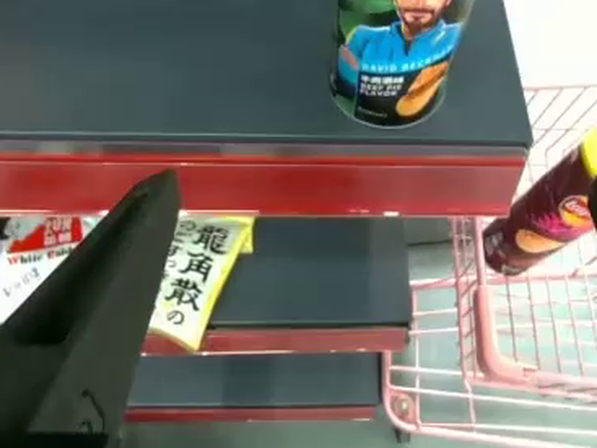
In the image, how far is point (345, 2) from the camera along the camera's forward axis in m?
0.212

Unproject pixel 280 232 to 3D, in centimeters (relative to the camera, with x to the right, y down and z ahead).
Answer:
(-2.3, 1.1, 69.7)

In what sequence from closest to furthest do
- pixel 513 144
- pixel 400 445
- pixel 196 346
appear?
pixel 513 144, pixel 196 346, pixel 400 445

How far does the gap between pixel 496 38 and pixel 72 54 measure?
9.48 inches

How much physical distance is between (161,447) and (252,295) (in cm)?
57.2

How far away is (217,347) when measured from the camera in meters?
0.673

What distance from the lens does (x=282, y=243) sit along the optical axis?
69.0 cm

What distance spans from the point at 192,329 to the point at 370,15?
49.2 centimetres

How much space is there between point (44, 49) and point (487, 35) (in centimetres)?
25.1

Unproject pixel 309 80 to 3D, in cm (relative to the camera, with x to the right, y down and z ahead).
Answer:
(0.6, -7.8, 29.1)

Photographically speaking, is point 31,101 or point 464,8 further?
point 31,101

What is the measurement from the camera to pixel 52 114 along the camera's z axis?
0.948 feet

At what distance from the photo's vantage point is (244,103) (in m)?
0.286

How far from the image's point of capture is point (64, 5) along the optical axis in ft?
1.069

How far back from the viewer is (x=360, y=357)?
0.991m

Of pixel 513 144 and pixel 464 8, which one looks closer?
pixel 464 8

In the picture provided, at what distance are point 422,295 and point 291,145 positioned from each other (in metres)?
0.949

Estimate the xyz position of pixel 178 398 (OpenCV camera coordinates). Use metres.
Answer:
(-0.214, 0.311, 0.988)

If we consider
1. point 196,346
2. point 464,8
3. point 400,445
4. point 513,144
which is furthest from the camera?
point 400,445

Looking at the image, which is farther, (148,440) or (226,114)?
(148,440)

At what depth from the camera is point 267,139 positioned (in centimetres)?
27.4

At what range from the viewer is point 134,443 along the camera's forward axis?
108.5 centimetres

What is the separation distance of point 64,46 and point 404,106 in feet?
0.643
